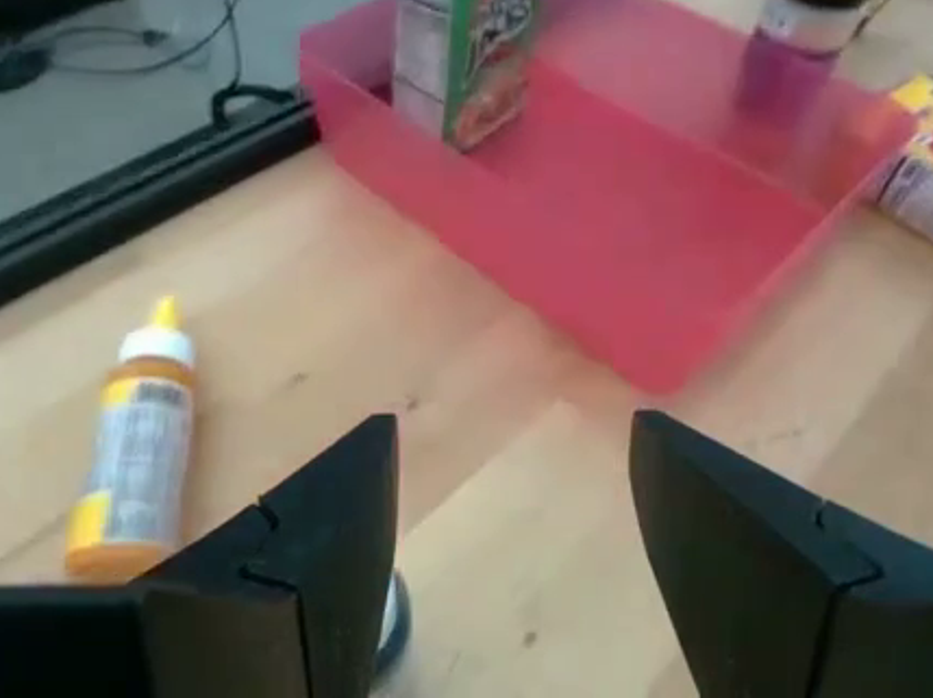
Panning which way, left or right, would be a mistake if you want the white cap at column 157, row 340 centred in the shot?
Right
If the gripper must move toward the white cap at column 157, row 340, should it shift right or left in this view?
Left
